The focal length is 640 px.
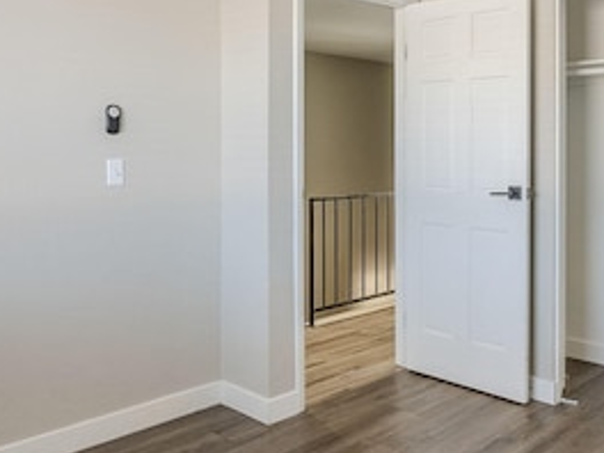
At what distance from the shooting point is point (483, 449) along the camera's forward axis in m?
2.87

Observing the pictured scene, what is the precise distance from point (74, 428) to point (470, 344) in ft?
6.45

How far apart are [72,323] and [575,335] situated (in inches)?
112

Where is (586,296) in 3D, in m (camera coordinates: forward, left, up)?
(3.81, -1.78, -0.44)

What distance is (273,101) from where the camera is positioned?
3164 mm

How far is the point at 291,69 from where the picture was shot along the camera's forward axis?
3211 mm

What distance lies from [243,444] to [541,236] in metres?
1.77

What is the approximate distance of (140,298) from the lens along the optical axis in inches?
130

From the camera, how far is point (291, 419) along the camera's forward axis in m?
3.33

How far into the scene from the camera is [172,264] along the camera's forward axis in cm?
338

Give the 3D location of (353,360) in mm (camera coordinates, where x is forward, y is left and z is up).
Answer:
(4136, -357, -824)

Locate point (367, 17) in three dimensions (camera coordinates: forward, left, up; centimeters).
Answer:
(524, -57, 178)

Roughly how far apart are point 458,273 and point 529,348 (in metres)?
0.55

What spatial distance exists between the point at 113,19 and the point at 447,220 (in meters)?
2.01

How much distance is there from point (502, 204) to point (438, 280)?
636 millimetres

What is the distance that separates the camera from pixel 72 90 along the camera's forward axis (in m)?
3.00

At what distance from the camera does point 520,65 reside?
3117 mm

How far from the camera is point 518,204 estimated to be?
10.5ft
